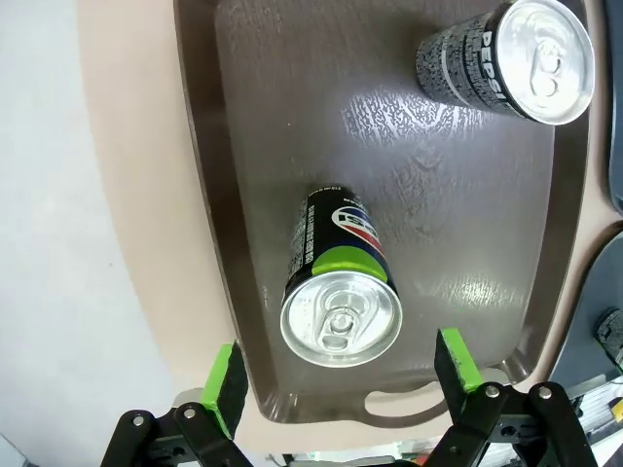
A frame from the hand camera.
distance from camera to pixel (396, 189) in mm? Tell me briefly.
Close to 243 mm.

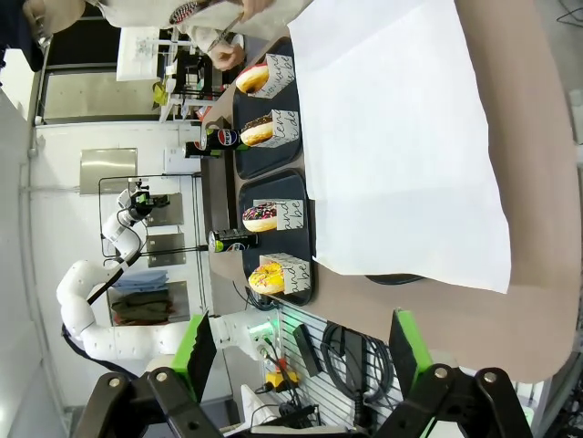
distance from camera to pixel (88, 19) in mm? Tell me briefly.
Close to 2742 mm.

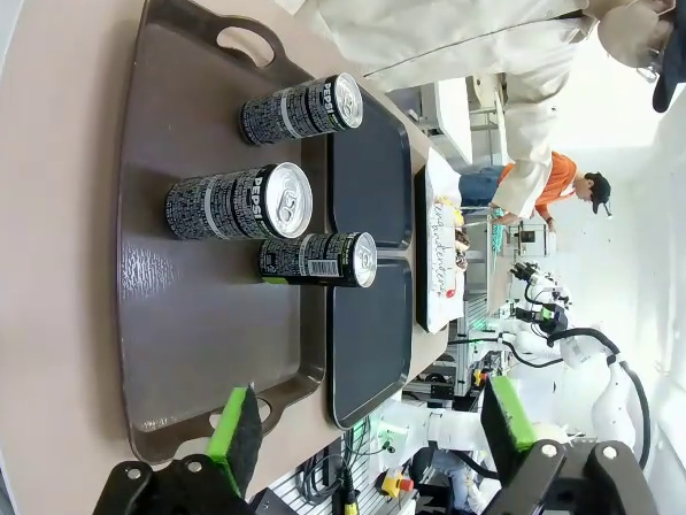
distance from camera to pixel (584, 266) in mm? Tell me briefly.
Close to 3988 mm.

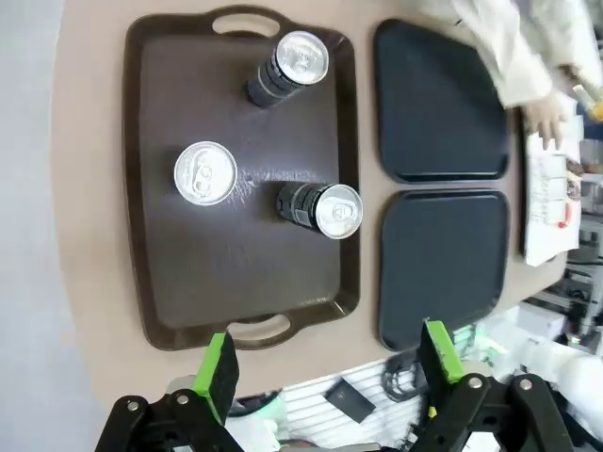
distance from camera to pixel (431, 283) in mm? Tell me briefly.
Close to 567 mm.

